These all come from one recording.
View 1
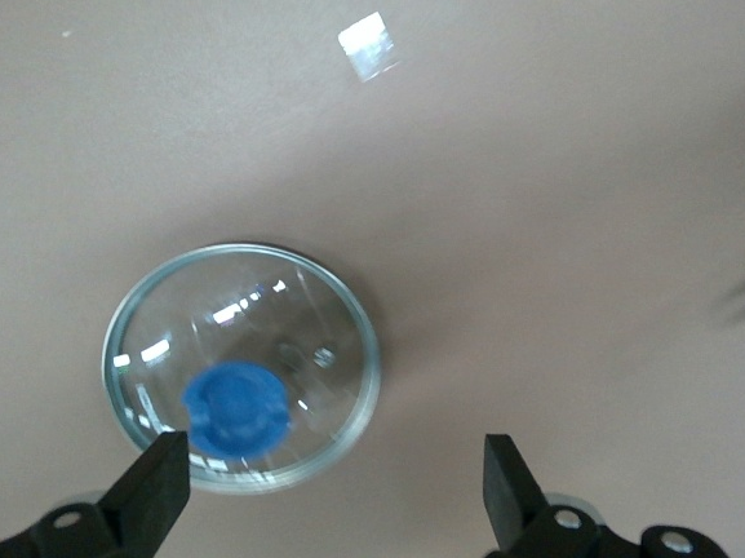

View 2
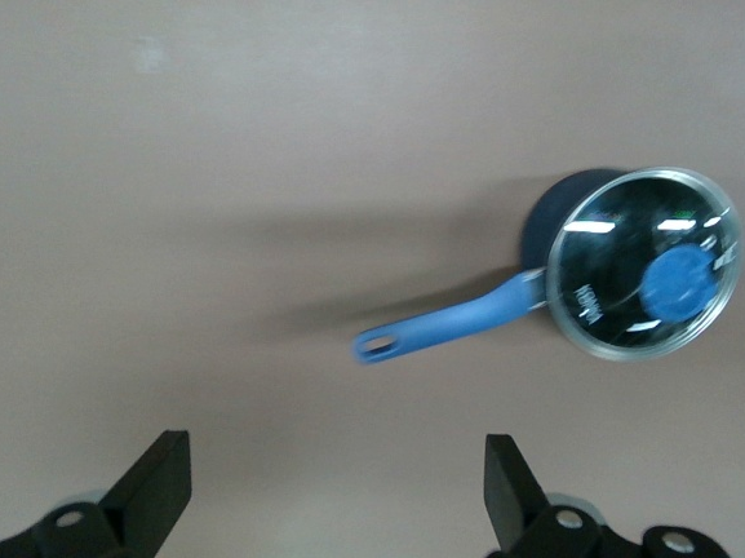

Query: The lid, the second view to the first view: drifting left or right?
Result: left
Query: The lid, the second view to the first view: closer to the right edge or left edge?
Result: left edge
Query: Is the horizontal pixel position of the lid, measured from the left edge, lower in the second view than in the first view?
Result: no
